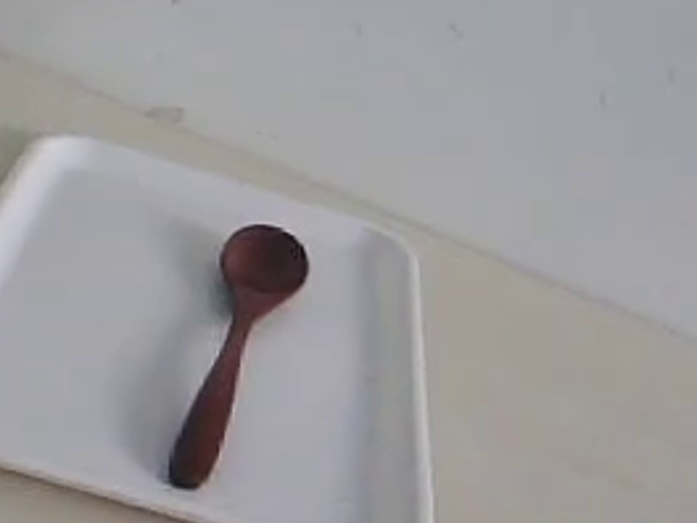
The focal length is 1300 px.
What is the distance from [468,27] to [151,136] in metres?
0.17

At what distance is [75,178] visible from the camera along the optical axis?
0.62 meters

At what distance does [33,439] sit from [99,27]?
1.056 ft

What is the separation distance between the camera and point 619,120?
2.138 feet

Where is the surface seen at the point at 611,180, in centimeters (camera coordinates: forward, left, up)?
(66.5, -13.1, 4.0)

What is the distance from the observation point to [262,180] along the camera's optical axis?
686 mm

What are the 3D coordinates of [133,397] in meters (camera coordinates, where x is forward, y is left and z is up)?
(0.481, 0.081, -0.051)

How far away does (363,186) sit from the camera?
2.297ft

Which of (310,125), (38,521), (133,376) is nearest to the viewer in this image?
(38,521)

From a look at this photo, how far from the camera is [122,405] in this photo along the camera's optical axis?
1.556ft

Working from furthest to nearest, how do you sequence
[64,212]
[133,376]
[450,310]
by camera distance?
1. [450,310]
2. [64,212]
3. [133,376]

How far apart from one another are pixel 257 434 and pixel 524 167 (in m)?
0.25

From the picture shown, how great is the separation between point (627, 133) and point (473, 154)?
0.251 ft

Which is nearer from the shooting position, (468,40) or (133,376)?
(133,376)

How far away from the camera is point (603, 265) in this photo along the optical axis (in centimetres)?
68.6

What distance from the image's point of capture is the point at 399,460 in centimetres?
49.5

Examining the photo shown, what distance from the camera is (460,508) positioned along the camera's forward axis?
493mm

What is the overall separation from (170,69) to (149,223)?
0.424 ft

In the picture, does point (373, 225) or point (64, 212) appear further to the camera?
point (373, 225)

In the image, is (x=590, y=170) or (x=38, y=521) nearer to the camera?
(x=38, y=521)

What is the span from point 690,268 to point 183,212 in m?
0.26

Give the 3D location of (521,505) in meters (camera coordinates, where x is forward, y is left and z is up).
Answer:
(0.509, -0.067, -0.095)

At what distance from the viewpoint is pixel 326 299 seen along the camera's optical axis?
0.60 metres
